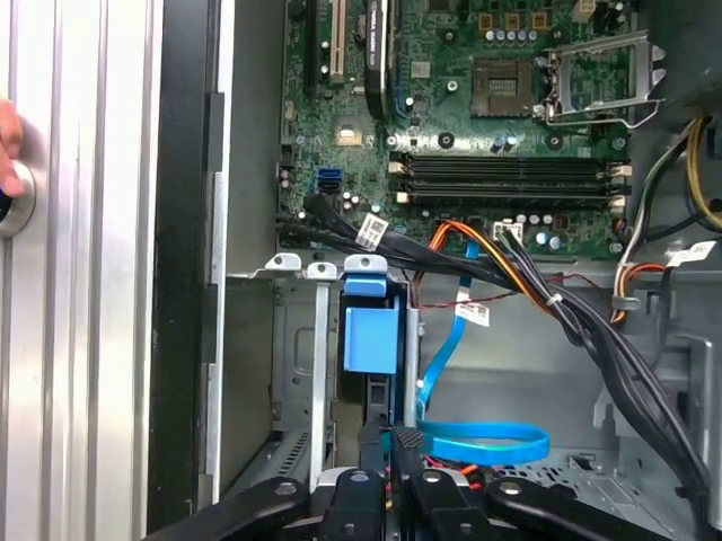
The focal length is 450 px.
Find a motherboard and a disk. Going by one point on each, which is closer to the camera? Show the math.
Motherboard: pixel (474, 113), depth ~ 31.4 cm
Disk: pixel (371, 339), depth ~ 18.1 cm
Comparison: 18.1 < 31.4
Closer to the camera: disk
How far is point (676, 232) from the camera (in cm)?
31.1
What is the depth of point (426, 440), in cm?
17.3
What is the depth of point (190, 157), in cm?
17.2
